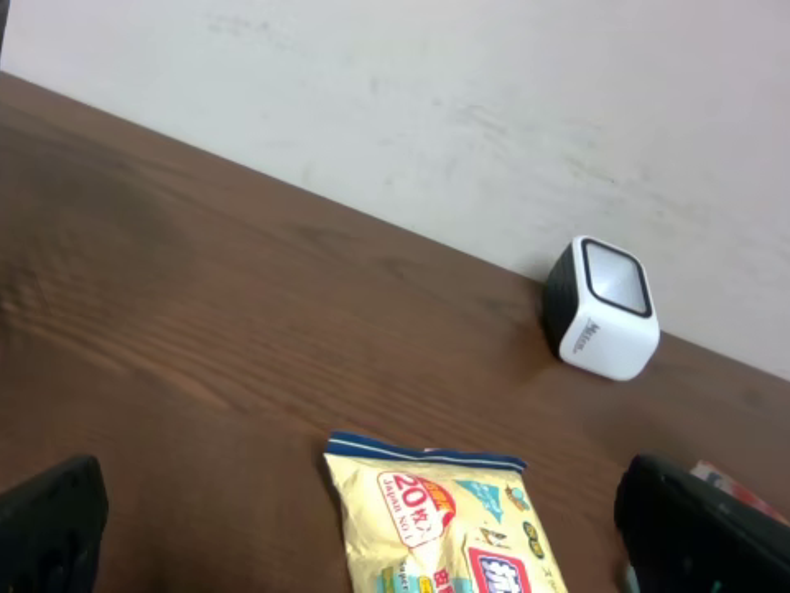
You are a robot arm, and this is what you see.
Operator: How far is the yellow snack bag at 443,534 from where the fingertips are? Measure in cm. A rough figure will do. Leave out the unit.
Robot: 18
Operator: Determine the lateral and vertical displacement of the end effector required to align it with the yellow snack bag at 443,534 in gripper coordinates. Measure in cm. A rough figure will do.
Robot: right 4; down 14
